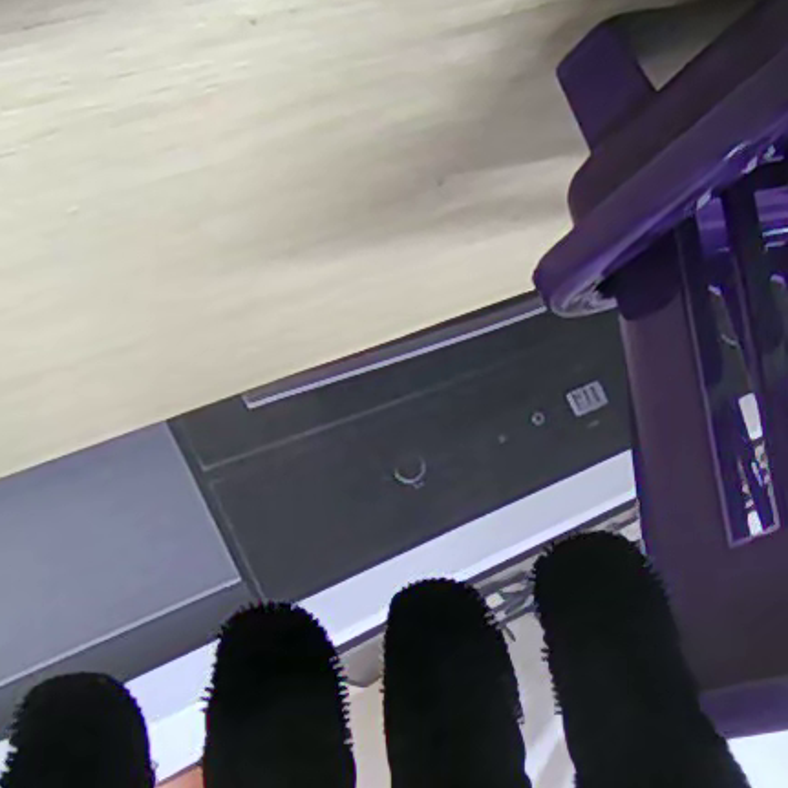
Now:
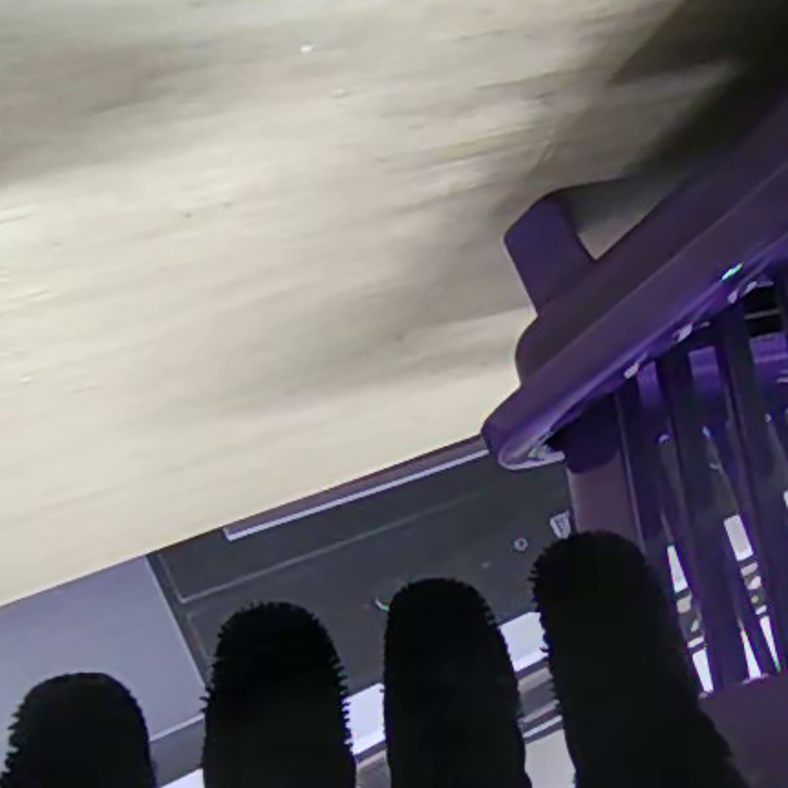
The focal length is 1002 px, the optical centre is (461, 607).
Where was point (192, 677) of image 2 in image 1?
[219, 544]
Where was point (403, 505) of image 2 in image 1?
[426, 374]
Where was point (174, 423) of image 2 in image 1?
[213, 268]
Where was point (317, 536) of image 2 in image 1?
[341, 404]
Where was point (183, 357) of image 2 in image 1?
[229, 191]
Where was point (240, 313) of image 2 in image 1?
[290, 143]
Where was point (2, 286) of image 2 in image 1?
[60, 95]
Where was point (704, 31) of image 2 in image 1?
out of view
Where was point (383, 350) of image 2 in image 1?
[424, 195]
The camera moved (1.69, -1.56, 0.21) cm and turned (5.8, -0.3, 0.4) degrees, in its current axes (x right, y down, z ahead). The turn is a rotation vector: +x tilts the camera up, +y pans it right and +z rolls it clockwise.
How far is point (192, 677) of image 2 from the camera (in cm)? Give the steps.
Match in image 1: (219, 544)
Lens distortion: small
Corrected for the turn = (219, 544) rotated by (-5.8, 0.3, -0.4) degrees = (225, 647)
Disparity in x = 225 - 192 = 33 px
Pixels from centre = 225 - 461 = -236 px
Depth = (focal length × move right - pixels from centre × move ahead) / disparity = (1002 × 1.69 - (-236) × 0.21) / 33 = (1693.38 - (-49.56)) / 33 = 1742.94 / 33 = 52.8 cm
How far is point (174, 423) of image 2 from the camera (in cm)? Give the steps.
Match in image 1: (213, 268)
Lens distortion: small
Corrected for the turn = (213, 268) rotated by (-5.8, 0.3, -0.4) degrees = (224, 380)
Disparity in x = 224 - 174 = 50 px
Pixels from centre = 224 - 461 = -237 px
Depth = (focal length × move right - pixels from centre × move ahead) / disparity = (1002 × 1.69 - (-237) × 0.21) / 50 = (1693.38 - (-49.77)) / 50 = 1743.15 / 50 = 34.9 cm
